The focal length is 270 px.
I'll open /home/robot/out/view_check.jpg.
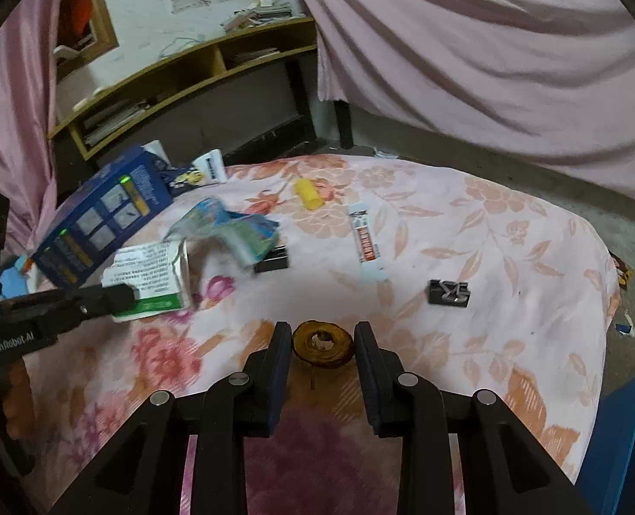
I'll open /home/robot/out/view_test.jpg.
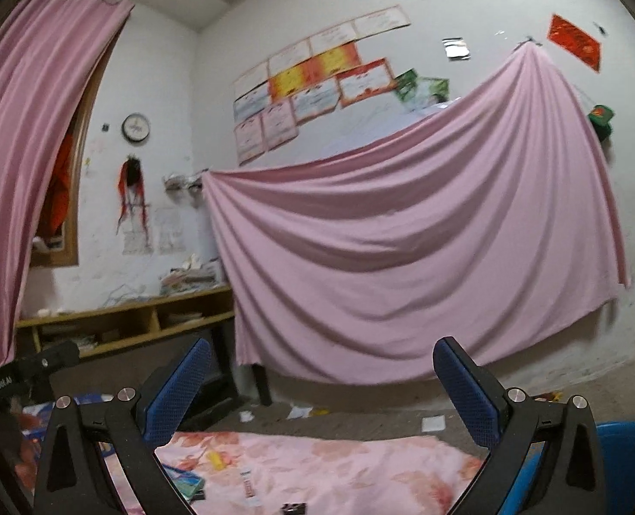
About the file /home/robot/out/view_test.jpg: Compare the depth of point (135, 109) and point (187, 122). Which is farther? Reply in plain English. Point (187, 122) is further.
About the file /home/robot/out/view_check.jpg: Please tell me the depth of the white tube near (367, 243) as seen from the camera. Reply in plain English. Its depth is about 18.9 centimeters.
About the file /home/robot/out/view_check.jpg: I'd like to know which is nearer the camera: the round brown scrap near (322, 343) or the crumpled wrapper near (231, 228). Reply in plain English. Closer: the round brown scrap
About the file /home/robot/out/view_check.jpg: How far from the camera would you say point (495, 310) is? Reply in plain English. It's about 12.7 centimeters away.
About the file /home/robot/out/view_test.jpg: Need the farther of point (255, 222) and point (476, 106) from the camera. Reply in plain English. Farther: point (255, 222)
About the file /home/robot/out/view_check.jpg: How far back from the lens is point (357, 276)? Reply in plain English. Roughly 16.8 centimeters from the viewpoint.
